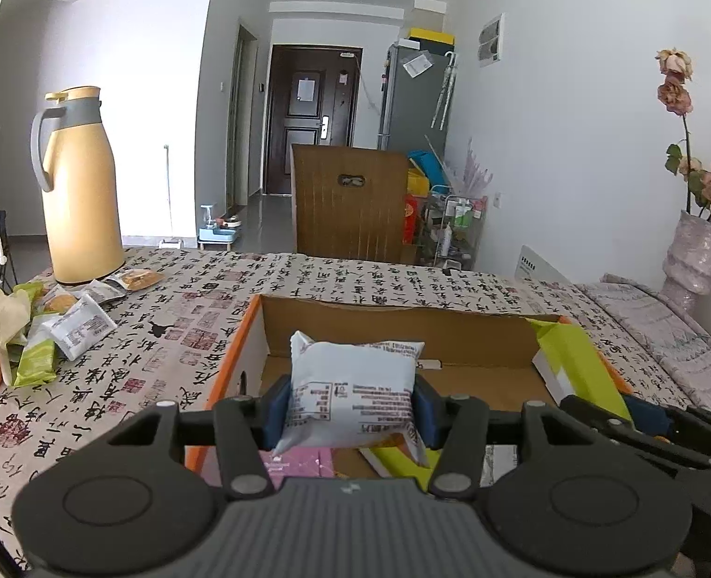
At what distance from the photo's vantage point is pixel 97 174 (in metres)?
0.401

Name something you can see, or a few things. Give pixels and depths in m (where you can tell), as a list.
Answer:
- pink packet (296,465)
- puffy white snack packet (354,388): 0.123 m
- tall yellow thermos jug (77,190): 0.381 m

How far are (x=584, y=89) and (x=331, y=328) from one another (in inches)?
53.22

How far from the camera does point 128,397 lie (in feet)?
0.846

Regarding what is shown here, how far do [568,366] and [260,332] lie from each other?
0.255 meters

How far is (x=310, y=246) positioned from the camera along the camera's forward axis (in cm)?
110.5

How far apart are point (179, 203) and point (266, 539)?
2.866 m

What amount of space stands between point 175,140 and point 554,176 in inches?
98.38

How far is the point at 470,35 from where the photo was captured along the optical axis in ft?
6.770

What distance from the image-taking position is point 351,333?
339mm

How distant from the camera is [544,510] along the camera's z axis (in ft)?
0.150

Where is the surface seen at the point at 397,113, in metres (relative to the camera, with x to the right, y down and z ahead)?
(0.353, -1.483, 2.673)

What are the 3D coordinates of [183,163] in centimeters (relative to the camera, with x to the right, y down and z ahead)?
(-130.8, -96.8, 231.7)

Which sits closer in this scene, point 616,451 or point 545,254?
point 616,451

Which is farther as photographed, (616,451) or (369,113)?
(369,113)

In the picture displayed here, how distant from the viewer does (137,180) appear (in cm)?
232.8

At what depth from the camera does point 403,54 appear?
95.45 inches

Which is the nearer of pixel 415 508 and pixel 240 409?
pixel 415 508
